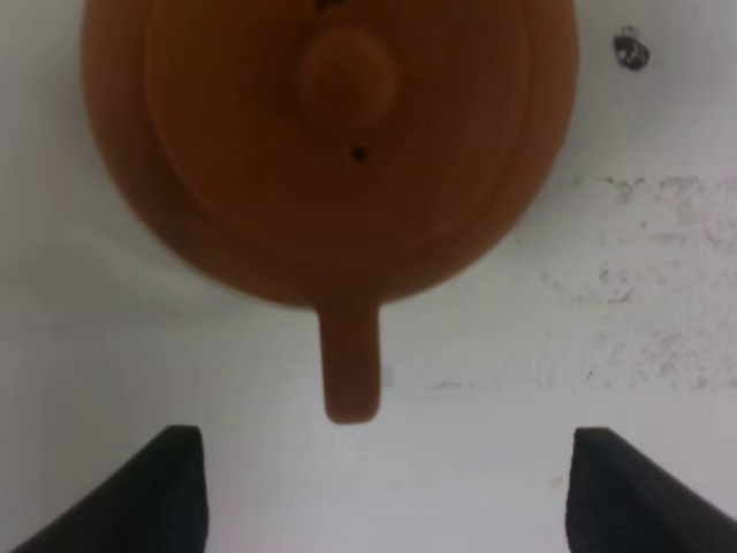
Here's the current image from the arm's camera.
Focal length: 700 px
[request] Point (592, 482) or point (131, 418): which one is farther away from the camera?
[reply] point (131, 418)
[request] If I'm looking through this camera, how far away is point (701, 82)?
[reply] about 16.9 cm
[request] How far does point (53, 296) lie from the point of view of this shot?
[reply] about 17.3 cm
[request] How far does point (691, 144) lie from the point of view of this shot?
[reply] about 17.3 cm
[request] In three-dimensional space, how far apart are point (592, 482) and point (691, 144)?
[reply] about 9.9 cm
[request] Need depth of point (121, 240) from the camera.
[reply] about 17.0 cm
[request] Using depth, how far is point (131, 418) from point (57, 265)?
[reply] about 4.3 cm
